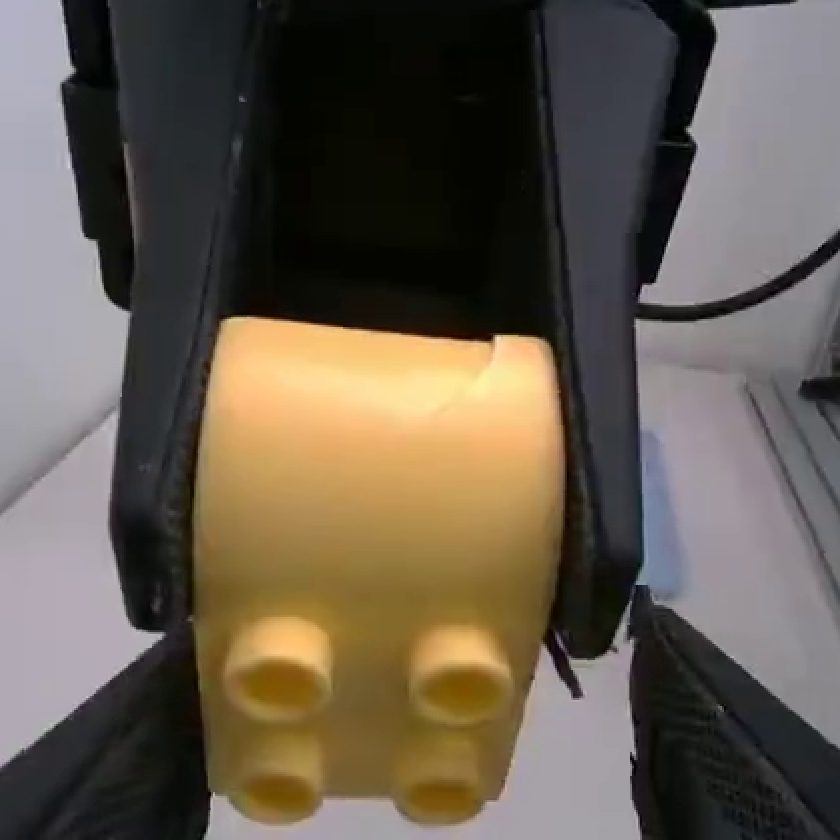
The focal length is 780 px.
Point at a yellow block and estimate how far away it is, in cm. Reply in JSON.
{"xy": [372, 523], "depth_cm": 6.5}
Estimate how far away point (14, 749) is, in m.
0.454
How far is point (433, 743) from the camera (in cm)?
7.3
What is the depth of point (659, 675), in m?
0.085
